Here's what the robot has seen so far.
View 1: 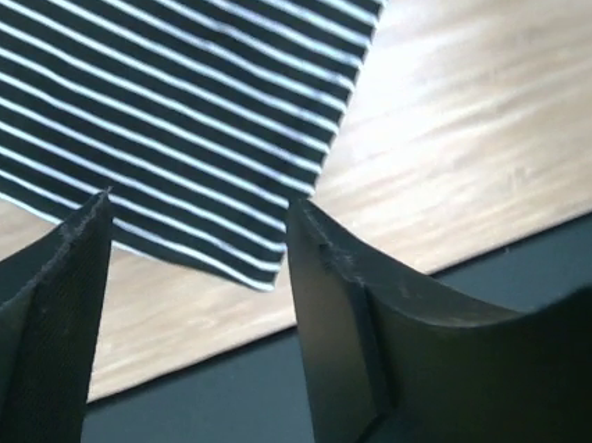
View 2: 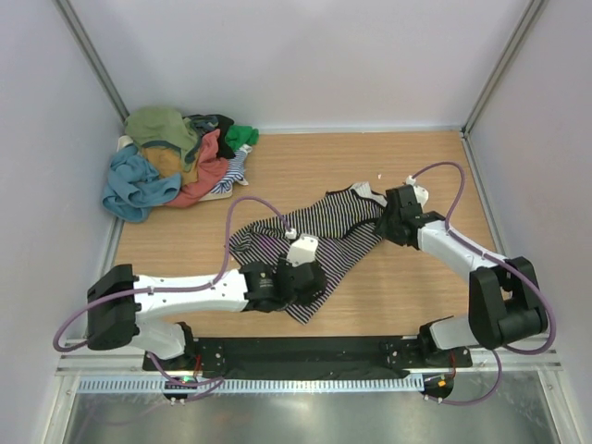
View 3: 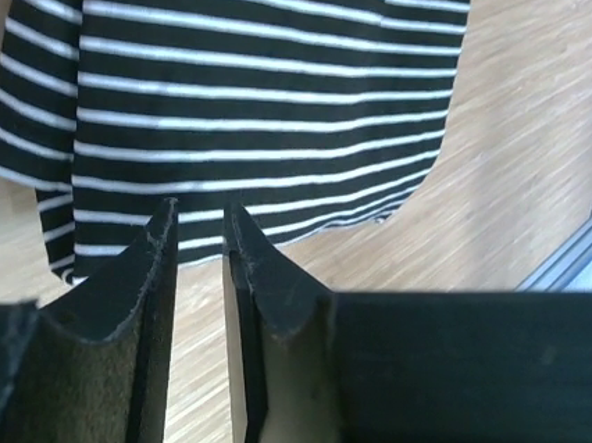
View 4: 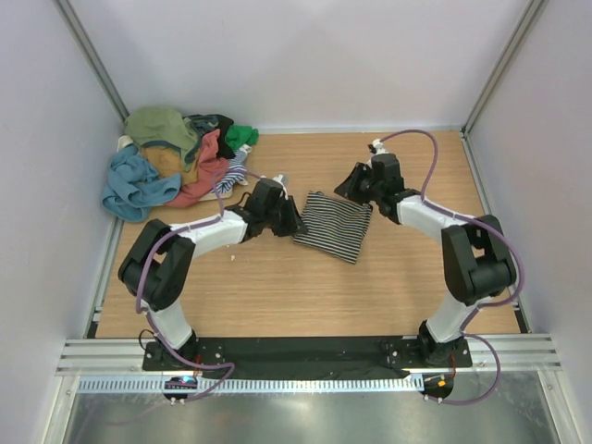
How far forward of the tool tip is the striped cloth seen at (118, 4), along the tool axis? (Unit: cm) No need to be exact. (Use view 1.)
about 11 cm
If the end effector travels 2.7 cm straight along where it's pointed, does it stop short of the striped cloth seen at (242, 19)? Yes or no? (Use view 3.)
yes
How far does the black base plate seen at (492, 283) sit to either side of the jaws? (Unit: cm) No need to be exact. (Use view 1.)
right 14 cm
